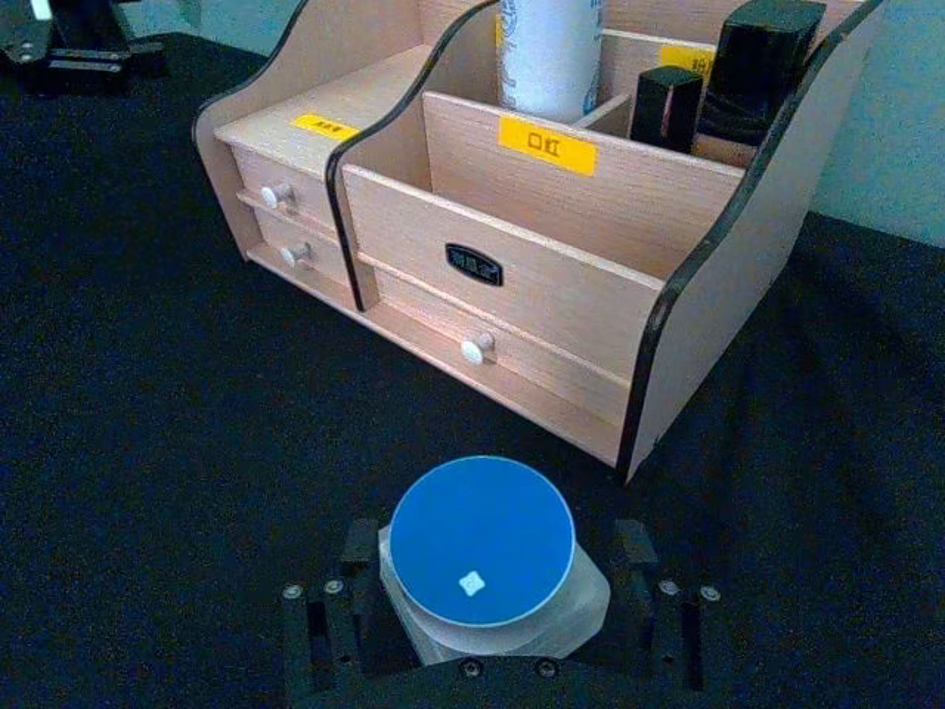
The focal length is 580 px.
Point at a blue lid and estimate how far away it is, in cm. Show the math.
Pixel: (480, 528)
Opposite edges: (390, 541), (573, 541)
Span in pixels = 573 - 390 = 183 px
Real span: about 5.1 cm
Depth = focal length * real span / span in pixels = 580 * 5.1 / 183 = 16.2 cm
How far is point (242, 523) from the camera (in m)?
0.24
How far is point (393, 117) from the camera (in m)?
0.28
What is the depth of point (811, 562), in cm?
20.9
